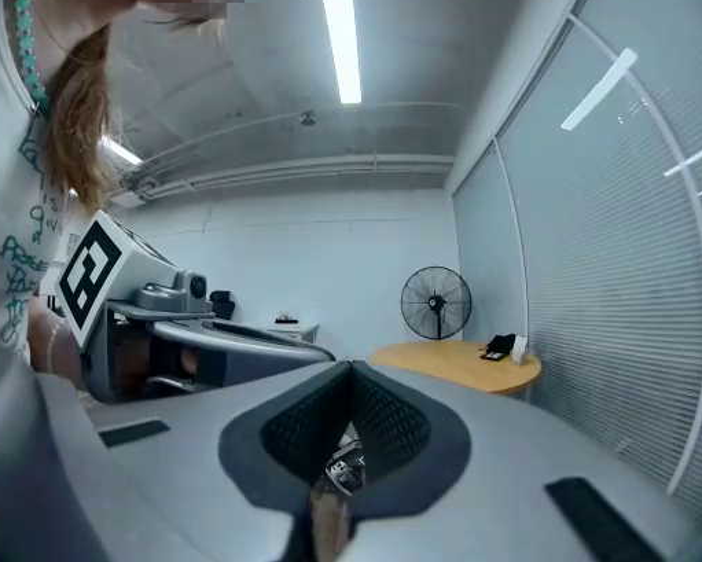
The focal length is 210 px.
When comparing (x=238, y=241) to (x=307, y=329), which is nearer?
(x=307, y=329)

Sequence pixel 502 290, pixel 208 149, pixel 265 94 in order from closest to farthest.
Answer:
pixel 502 290, pixel 265 94, pixel 208 149

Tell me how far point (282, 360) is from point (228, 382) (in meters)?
0.034

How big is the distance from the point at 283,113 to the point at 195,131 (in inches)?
59.20

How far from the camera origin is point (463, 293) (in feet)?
6.922

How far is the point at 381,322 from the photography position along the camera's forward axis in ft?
8.234

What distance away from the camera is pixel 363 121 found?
2211 mm

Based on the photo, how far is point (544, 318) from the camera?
957mm

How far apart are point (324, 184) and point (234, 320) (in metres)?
2.335

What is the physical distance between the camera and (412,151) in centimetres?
241.9

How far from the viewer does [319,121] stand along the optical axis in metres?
2.219

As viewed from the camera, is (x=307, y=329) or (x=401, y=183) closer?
(x=307, y=329)

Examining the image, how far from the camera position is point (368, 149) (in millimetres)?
2536

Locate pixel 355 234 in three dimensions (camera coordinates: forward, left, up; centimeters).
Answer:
(263.9, -5.3, 60.7)

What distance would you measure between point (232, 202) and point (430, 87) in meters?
3.234

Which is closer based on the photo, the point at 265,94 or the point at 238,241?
the point at 265,94

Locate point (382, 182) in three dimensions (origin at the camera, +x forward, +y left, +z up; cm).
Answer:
(266.4, -44.0, 137.4)

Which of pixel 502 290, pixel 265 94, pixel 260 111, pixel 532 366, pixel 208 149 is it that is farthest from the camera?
pixel 208 149

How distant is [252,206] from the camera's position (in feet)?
9.368

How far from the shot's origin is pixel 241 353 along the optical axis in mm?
107

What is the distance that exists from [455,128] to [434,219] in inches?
45.30

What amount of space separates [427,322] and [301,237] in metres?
1.924

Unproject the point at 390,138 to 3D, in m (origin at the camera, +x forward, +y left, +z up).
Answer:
(2.429, -0.546, 1.954)
